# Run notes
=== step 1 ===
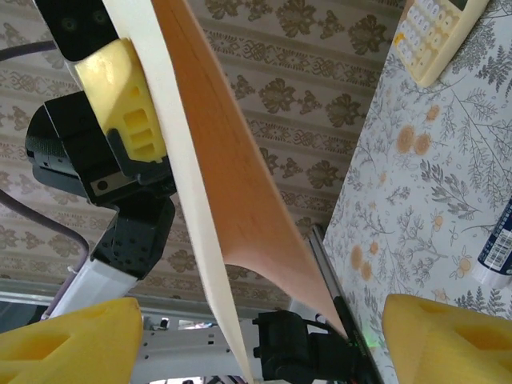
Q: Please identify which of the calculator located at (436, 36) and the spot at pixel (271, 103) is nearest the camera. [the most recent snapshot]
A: calculator located at (436, 36)
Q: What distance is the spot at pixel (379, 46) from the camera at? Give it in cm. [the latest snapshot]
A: 58.2
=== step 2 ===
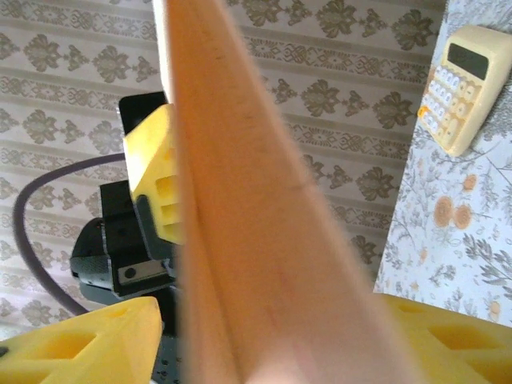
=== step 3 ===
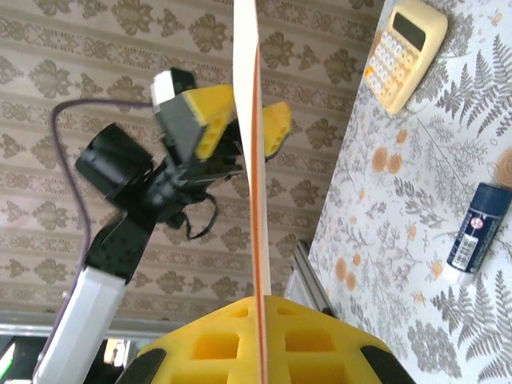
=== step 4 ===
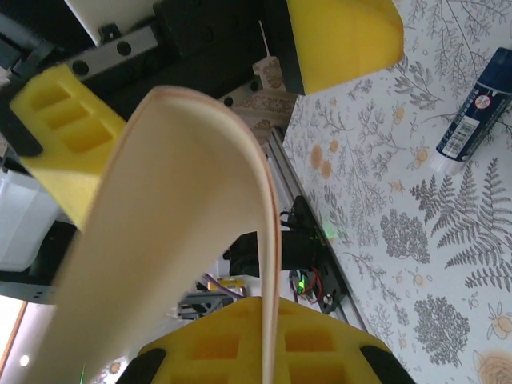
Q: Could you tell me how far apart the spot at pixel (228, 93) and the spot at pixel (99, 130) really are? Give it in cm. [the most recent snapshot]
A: 9.9
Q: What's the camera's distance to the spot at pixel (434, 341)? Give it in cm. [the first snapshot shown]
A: 6.8
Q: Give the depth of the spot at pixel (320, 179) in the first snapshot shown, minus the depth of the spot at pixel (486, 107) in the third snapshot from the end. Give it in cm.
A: 36.5
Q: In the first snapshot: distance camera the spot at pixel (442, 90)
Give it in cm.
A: 37.0
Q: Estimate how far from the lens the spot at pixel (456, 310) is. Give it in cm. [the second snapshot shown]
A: 33.4
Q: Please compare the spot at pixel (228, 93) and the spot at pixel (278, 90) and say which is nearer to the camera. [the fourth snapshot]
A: spot at pixel (228, 93)
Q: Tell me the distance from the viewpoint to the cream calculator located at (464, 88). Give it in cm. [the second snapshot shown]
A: 34.6
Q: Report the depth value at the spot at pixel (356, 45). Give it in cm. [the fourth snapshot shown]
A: 12.8
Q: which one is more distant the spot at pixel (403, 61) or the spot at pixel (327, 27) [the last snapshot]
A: spot at pixel (403, 61)
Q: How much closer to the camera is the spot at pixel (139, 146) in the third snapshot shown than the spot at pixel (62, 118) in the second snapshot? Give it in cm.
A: 25.9
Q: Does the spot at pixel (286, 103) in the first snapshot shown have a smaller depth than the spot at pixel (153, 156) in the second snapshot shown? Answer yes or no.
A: no
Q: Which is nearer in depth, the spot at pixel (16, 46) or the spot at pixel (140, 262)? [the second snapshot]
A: spot at pixel (140, 262)
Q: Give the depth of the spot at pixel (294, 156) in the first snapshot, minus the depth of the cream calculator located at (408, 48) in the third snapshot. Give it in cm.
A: 24.8
